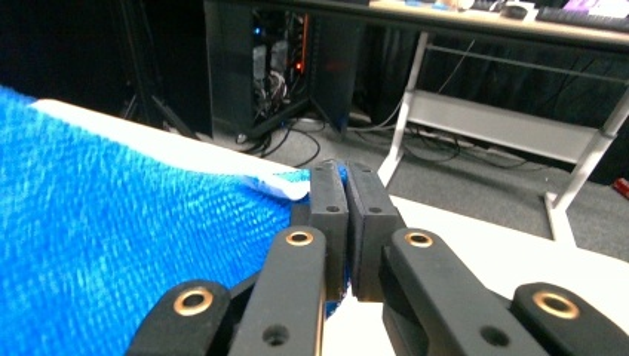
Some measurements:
If you measured straight from the surface at column 242, row 33 to the surface at column 484, row 83 with a ruler, what would you get? In m, please. Round it. Answer in JSON.
Answer: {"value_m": 1.2}
I'm checking: the surface at column 579, row 46 further than 1 metre from the camera? Answer in JSON.
Answer: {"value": false}
Where along the depth axis is the surface at column 242, row 33, counting from the camera? In m, please. Round it. Answer in JSON.
Answer: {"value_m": 1.3}
How far off is the surface at column 522, row 196 from whoever took this picture? In m, please. Round it. Answer in JSON.
Answer: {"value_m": 1.5}
Estimate the distance between the camera and the surface at column 484, row 83. In m, please. Round it. Answer in JSON.
Answer: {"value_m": 1.6}
Range to the surface at column 368, row 110? In m, please. Round it. Answer in JSON.
Answer: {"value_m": 1.9}
How much distance lies between the surface at column 579, row 46 and the surface at column 522, row 196, point to point? In m, please. Round it. Answer in JSON.
Answer: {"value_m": 1.0}
What's the camera depth reading for the surface at column 463, row 227? In m, please. Round it. Answer in JSON.
Answer: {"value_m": 0.3}
